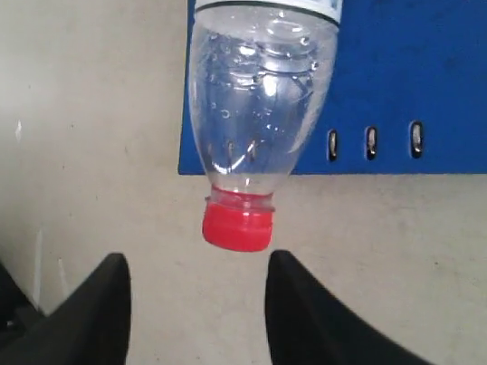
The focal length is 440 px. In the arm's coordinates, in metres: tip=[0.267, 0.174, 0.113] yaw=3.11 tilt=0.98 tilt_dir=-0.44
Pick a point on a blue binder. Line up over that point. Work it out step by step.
Blue binder: at (411, 61)
Where the gripper would land: (421, 240)
Offset right in the picture ≈ -0.001 m
Offset up in the picture ≈ 0.075 m
Picture right, in the arm's axes = (cos(yaw), sin(yaw)) = (cos(3.11), sin(3.11)) = (-1.000, 0.032)
Picture up, in the arm's axes = (-sin(yaw), cos(yaw)) = (-0.032, -1.000)
Move = offset right × picture right + offset up × picture up = -0.001 × (-1.000, 0.032) + 0.075 × (-0.032, -1.000) = (-0.001, -0.075) m
Goal = tip + move = (0.267, 0.174) + (-0.001, -0.075) = (0.266, 0.099) m
Distance to move = √((-0.001)² + (-0.075)²) = 0.075 m
Lined up before moving (within 0.02 m)? 0.075 ≥ 0.02, so no
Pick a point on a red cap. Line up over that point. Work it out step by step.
Red cap: at (238, 229)
Where the gripper would land: (421, 240)
Offset right in the picture ≈ -0.036 m
Offset up in the picture ≈ 0.005 m
Picture right, in the arm's axes = (cos(yaw), sin(yaw)) = (cos(3.11), sin(3.11)) = (-1.000, 0.032)
Picture up, in the arm's axes = (-sin(yaw), cos(yaw)) = (-0.032, -1.000)
Move = offset right × picture right + offset up × picture up = -0.036 × (-1.000, 0.032) + 0.005 × (-0.032, -1.000) = (0.036, -0.006) m
Goal = tip + move = (0.267, 0.174) + (0.036, -0.006) = (0.303, 0.168) m
Distance to move = √(0.036² + (-0.006)²) = 0.036 m
Lined up before moving (within 0.02 m)? 0.036 ≥ 0.02, so no
